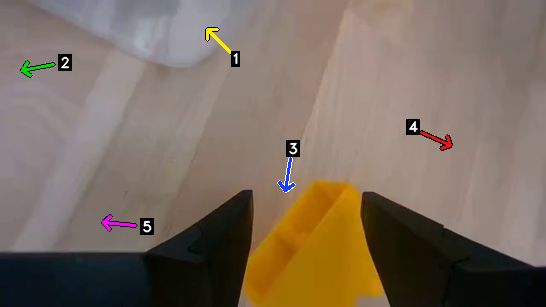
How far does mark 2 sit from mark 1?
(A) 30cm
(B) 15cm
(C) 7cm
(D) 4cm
(C)
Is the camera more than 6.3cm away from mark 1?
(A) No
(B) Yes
(B)
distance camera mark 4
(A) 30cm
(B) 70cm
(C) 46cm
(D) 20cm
(D)
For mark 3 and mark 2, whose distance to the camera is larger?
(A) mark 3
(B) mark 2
(A)
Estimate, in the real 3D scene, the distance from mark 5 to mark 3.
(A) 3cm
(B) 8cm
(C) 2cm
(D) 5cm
(B)
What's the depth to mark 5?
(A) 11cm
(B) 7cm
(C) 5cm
(A)
